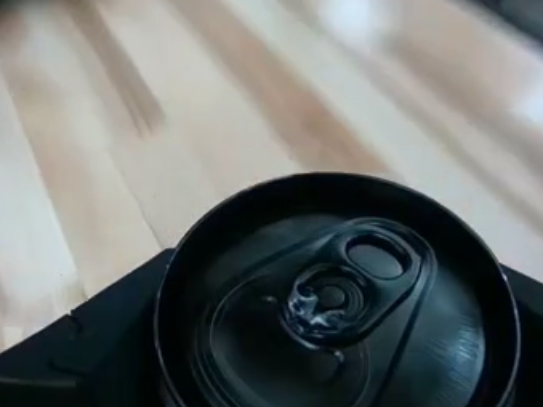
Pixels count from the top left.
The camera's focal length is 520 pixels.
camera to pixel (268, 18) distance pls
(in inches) I'd say 17.0 in.
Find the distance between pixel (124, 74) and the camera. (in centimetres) 39.9 cm from the camera.
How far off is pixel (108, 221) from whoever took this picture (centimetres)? About 31.0 cm.
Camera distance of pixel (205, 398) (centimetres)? I'd say 7.8 cm.
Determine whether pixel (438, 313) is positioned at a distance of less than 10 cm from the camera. Yes
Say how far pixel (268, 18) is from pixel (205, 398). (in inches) About 15.8 in, straight-line.
